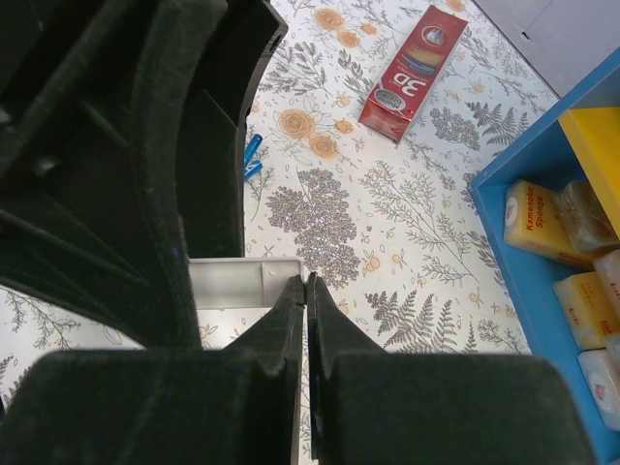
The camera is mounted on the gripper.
how far away is the thin white plate @ (237,283) from the camera in this shot
151 millimeters

the spot at pixel (0,260) further from lens than the spot at pixel (507,205)
(Y/N)
N

Would you say the spot at pixel (599,391) or the spot at pixel (137,161) is farther from the camera?
The spot at pixel (599,391)

Work out how far the spot at pixel (49,143) is from the camera's viewpoint.
93 millimeters

Is the spot at pixel (7,270) more than 300 millimeters from where the picture was taken? (Y/N)
N

Can you estimate how far the thin white plate @ (237,283) is from the spot at pixel (0,260)?
75 millimeters

